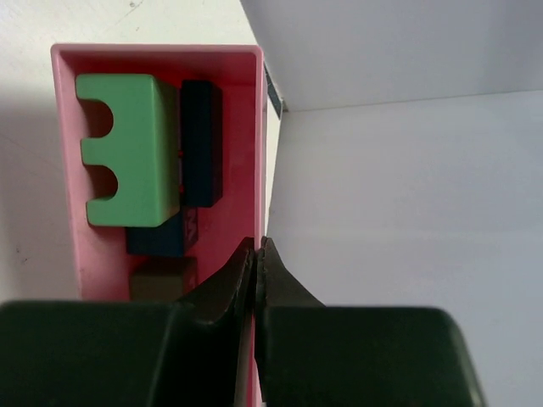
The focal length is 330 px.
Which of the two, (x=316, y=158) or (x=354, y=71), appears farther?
(x=316, y=158)

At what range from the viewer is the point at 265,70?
1.689 feet

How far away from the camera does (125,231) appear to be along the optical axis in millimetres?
157

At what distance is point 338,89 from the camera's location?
0.572m

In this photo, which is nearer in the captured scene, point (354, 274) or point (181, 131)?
point (181, 131)

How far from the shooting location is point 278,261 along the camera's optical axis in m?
0.115

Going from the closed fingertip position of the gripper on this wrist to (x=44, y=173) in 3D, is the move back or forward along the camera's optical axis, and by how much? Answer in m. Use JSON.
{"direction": "forward", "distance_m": 0.020}

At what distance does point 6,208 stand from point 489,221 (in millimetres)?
533

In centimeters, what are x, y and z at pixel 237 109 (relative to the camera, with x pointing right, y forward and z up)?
(-1.8, 17.0, 5.1)

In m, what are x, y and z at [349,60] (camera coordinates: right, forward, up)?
(0.121, 0.512, 0.230)

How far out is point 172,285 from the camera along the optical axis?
0.160 metres

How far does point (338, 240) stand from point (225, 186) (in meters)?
0.368

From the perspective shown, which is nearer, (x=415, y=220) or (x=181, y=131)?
(x=181, y=131)

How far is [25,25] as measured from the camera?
16.1cm

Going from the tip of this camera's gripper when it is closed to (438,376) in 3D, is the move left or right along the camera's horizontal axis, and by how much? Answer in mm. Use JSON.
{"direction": "right", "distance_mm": 21}

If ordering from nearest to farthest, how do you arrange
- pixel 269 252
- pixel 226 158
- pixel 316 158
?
pixel 269 252 → pixel 226 158 → pixel 316 158

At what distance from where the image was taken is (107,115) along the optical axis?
0.140 meters

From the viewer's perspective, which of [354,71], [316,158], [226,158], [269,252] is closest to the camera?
[269,252]

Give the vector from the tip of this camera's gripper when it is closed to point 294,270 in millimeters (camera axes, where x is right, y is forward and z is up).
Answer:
(42, 370, -79)

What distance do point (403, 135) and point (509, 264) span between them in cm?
25.0

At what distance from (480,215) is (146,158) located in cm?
49.1

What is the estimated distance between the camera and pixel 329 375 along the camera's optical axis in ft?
0.098

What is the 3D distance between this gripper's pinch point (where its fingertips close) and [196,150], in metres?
0.052

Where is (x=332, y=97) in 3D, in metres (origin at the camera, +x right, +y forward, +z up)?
(0.108, 0.591, 0.197)

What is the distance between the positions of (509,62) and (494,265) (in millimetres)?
297

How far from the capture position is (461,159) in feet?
1.675

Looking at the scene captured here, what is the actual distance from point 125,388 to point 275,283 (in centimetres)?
6.5
